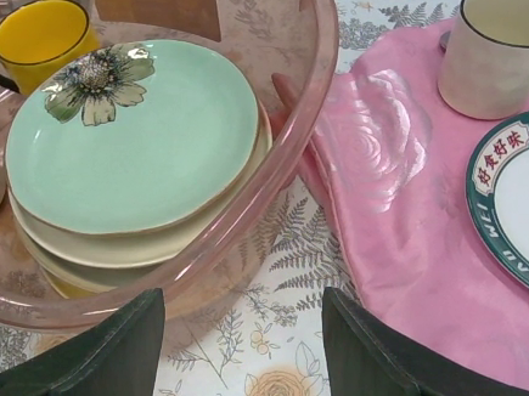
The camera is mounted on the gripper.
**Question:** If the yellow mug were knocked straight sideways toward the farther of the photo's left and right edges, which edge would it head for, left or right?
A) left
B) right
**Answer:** B)

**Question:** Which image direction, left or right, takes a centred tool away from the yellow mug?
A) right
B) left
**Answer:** A)

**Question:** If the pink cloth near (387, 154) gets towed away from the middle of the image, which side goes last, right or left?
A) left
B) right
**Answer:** A)

